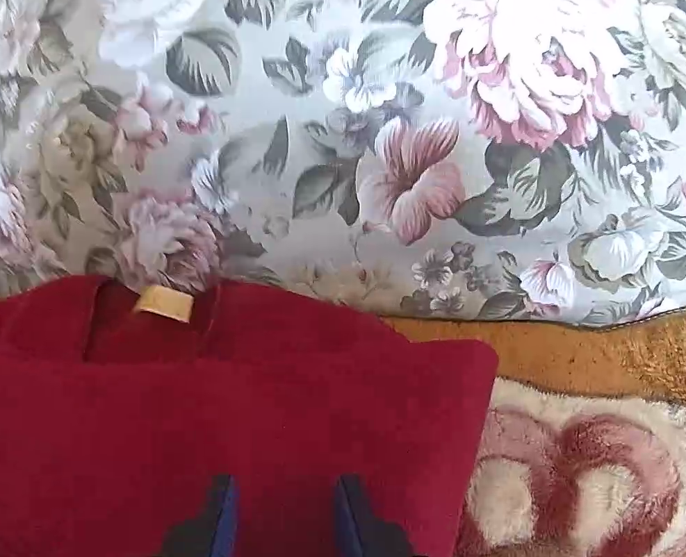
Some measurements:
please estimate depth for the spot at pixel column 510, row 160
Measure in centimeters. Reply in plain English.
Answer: In this image, the depth of the spot at pixel column 510, row 160 is roughly 21.9 centimeters.
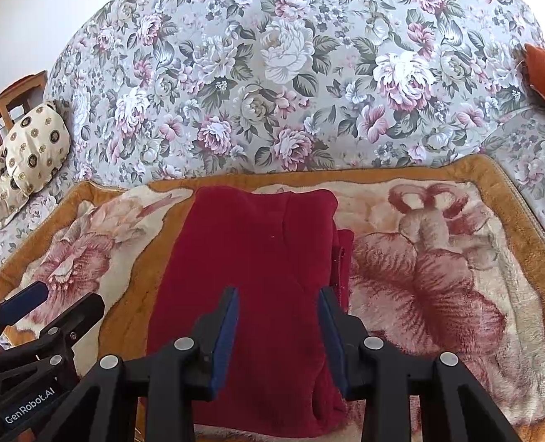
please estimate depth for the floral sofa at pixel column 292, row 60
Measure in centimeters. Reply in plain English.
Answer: In this image, the depth of the floral sofa at pixel column 292, row 60 is roughly 41.9 centimeters.
